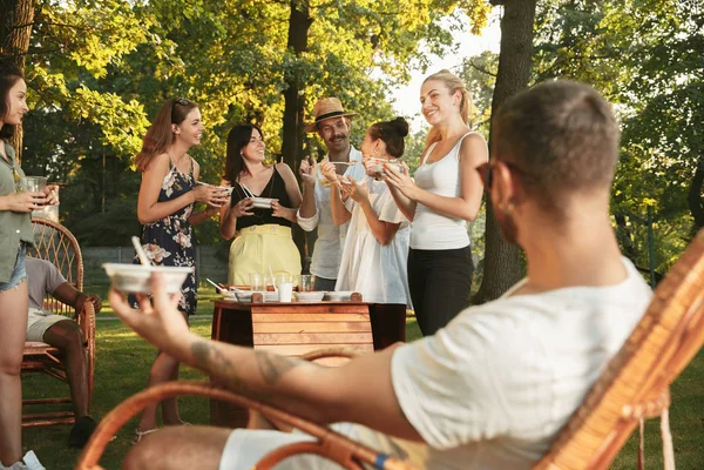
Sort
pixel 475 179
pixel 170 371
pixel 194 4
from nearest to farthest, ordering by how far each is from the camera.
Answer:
pixel 475 179
pixel 170 371
pixel 194 4

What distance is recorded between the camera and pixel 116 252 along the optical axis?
29.4 metres

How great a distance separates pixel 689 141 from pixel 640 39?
6.92 metres

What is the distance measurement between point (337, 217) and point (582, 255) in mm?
4156

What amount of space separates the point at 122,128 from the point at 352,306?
9.31m

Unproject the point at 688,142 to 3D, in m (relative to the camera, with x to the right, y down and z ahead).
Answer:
(6.93, -1.90, 18.08)

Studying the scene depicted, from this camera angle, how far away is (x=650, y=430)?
581cm

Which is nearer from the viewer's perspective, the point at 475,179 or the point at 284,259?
the point at 475,179

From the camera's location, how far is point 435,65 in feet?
81.6

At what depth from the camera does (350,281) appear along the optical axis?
5.34 meters

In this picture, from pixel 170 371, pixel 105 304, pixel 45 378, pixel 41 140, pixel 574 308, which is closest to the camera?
pixel 574 308

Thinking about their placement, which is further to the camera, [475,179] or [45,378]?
[45,378]

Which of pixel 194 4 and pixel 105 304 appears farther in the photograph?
pixel 105 304

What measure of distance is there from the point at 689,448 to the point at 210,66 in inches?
522

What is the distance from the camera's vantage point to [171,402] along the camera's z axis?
5.55 m

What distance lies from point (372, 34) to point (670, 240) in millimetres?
14091

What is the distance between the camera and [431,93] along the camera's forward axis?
443 cm

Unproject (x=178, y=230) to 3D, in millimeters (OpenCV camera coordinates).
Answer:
(-1081, -26, 5477)

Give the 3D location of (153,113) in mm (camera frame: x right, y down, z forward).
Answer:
(-5174, -3159, 22812)

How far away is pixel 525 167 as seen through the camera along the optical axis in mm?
1615

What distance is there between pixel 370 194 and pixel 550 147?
374cm

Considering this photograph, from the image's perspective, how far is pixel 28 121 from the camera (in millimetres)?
30844

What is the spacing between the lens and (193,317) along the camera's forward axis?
572 inches
